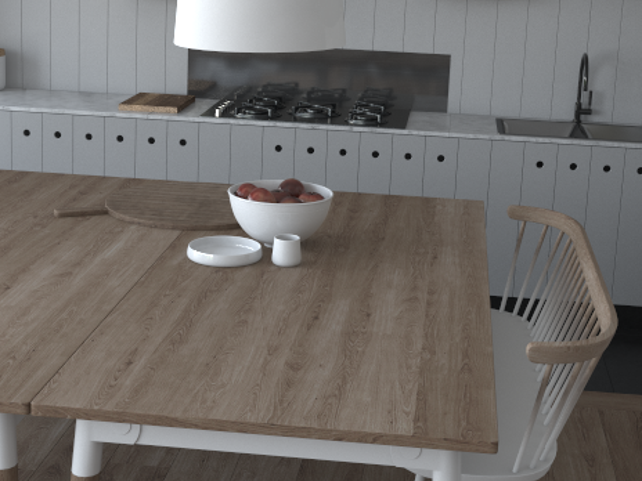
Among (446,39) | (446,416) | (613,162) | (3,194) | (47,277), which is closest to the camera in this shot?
(446,416)

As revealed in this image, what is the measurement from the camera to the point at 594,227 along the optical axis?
5675 millimetres

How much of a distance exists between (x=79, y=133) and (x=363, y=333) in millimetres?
3236

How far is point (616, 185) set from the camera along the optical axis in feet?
18.4

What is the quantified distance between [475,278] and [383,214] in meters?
0.72

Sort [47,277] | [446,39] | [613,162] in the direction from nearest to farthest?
[47,277] → [613,162] → [446,39]

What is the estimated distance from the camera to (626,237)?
5669 mm

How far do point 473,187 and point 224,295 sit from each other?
106 inches

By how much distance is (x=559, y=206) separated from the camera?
5667 millimetres

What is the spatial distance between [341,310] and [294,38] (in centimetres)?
70

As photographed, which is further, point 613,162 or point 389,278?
point 613,162

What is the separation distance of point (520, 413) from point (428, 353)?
0.54 m

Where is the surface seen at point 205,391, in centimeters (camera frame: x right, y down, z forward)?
(-24, 31, 257)

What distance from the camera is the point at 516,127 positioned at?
6044 mm

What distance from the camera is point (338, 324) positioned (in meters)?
3.01

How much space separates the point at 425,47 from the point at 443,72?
156 mm

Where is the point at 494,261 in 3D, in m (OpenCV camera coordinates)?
(0.82, 0.10, 5.77)

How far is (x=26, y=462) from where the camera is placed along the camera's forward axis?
3907mm

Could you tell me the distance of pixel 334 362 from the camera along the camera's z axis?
2761 mm

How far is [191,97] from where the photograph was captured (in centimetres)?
615

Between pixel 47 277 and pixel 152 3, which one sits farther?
pixel 152 3

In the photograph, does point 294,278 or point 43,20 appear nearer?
point 294,278

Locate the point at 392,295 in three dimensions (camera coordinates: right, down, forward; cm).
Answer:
(19, 14, 325)
